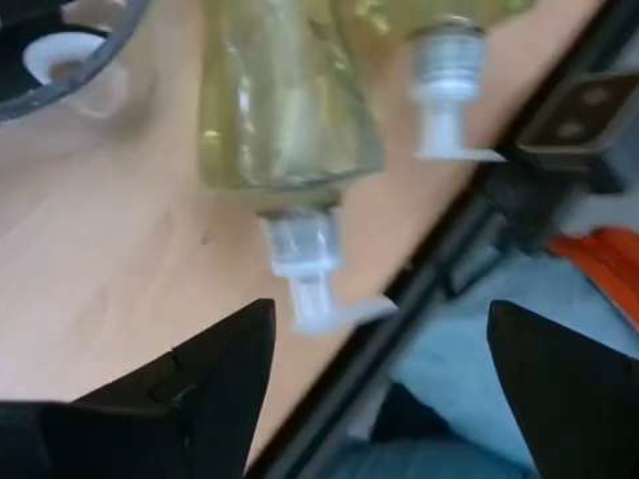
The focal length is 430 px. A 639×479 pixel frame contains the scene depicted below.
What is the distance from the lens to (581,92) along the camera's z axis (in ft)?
0.603

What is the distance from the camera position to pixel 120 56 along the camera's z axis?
16.4 centimetres

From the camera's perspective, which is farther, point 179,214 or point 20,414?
point 179,214

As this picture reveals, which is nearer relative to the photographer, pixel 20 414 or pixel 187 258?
pixel 20 414

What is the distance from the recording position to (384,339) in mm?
207

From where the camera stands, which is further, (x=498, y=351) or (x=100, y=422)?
(x=498, y=351)

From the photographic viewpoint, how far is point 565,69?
220 millimetres

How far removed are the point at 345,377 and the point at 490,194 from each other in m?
0.110

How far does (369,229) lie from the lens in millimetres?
202

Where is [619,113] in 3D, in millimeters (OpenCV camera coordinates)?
(116, -48, 162)

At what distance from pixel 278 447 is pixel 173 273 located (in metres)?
0.097

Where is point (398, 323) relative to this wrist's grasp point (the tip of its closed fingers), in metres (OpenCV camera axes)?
(0.026, 0.021, 0.099)

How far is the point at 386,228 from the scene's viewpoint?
0.204 metres

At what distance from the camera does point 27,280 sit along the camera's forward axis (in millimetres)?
163

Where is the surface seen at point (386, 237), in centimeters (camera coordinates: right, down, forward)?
(3.2, -0.1, 20.5)

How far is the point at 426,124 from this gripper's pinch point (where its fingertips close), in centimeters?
8.5

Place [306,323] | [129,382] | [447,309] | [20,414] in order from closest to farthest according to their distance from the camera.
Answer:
[20,414] < [129,382] < [306,323] < [447,309]

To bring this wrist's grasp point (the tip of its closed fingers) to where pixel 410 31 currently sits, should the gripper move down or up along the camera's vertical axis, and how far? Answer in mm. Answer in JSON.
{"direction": "up", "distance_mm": 93}

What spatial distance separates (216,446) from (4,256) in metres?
0.138

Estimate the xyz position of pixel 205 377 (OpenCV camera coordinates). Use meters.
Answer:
(-0.017, 0.021, 0.065)

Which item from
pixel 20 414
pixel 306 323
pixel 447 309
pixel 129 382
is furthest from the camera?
pixel 447 309

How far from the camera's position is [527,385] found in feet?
0.240

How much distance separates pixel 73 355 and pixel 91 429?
6.07 inches

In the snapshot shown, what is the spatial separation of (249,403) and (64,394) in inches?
4.96

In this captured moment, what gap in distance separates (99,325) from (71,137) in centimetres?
7.3

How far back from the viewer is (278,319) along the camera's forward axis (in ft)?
0.633

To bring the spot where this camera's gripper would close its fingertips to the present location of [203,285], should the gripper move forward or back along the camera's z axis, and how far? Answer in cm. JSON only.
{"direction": "forward", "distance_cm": 7.3}
